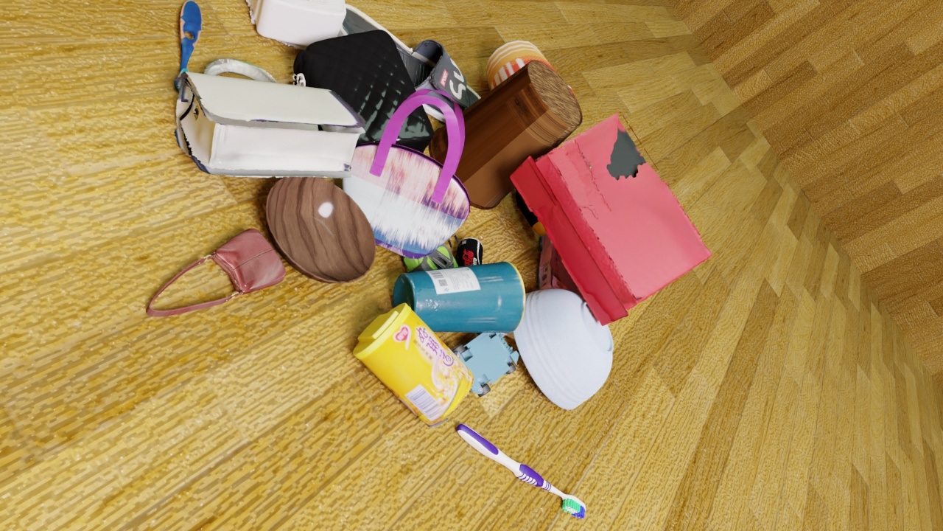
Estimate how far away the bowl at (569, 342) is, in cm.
80.9
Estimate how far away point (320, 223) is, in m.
0.633
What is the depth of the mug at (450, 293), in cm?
70.1
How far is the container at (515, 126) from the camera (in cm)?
88.1
